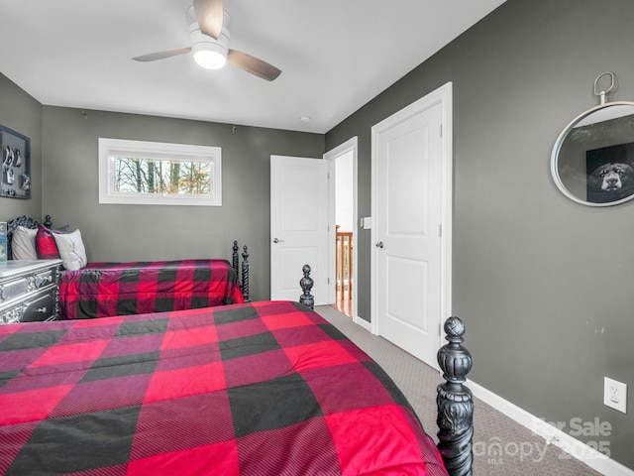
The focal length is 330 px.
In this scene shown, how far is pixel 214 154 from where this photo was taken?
4.28m

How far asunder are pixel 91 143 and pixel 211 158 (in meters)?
1.31

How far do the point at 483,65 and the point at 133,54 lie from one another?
2551 mm

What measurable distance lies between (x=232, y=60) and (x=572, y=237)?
89.0 inches

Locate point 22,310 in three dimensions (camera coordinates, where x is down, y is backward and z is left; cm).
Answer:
(51, -231, 205)

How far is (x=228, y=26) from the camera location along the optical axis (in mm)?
2129

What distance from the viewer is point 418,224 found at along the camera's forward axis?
111 inches

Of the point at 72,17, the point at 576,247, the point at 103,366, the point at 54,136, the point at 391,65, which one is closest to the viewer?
the point at 103,366

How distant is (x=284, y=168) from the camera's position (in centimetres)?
441

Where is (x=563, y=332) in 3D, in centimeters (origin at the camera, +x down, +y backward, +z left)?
(49, -173, -128)

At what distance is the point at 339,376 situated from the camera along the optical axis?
95cm

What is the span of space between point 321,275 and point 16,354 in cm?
365

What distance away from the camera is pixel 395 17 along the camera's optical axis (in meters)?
2.14

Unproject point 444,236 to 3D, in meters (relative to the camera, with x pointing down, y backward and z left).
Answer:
(-0.01, -2.50, -0.95)

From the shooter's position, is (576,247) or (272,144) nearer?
(576,247)

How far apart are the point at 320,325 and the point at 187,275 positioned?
6.71ft

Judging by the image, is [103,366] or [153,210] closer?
[103,366]

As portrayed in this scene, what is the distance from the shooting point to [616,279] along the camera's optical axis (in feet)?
4.93

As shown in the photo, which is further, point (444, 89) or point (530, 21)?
point (444, 89)

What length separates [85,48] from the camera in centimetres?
249

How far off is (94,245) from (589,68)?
4559mm

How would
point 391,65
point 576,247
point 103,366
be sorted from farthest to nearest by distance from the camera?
point 391,65 > point 576,247 > point 103,366

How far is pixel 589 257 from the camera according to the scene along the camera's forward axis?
1.60 metres
